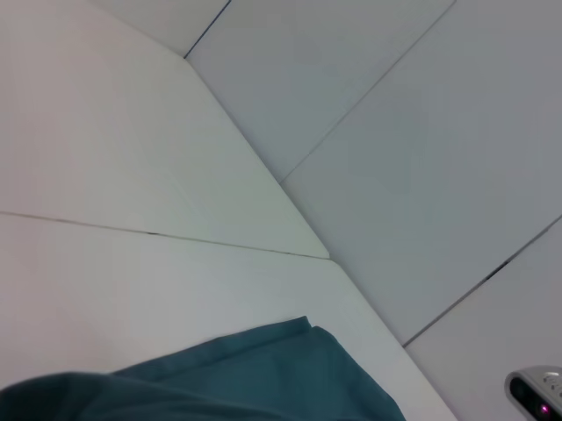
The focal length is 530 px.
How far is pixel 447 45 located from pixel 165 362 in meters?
0.735

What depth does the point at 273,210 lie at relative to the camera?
2.969 feet

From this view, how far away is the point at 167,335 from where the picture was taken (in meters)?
0.457

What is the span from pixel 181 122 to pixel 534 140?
21.76 inches

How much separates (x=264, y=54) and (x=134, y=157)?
1.737 ft

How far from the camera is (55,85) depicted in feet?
2.101

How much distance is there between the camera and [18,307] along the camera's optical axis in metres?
0.364

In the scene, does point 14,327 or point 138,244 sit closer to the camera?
point 14,327

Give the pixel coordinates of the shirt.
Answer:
(263, 376)

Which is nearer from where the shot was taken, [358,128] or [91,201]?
[91,201]

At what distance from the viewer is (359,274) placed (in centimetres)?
94.4

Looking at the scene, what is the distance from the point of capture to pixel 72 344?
37.5 cm

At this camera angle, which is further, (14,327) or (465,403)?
(465,403)

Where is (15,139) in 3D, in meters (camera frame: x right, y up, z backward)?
(-0.241, 0.069, -0.500)

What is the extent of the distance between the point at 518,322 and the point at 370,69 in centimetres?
49.7

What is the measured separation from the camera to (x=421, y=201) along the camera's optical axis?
0.903 meters

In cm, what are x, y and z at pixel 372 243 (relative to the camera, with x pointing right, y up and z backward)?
(17.1, -5.1, -93.8)

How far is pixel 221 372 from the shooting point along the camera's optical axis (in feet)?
1.559
